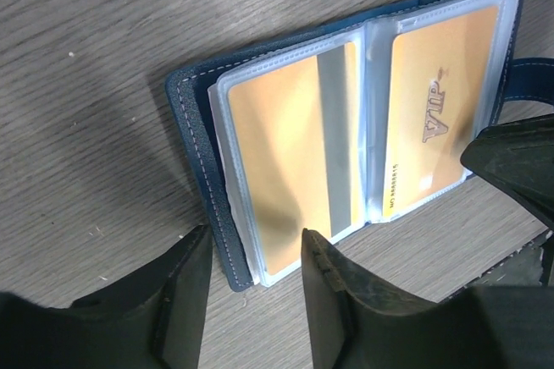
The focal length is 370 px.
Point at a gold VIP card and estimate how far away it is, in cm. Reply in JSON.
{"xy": [440, 52], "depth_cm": 14.6}
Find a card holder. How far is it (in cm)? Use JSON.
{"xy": [332, 117], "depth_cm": 14.3}
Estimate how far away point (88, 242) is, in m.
0.137
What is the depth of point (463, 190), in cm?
21.7
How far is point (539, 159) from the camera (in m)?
0.149
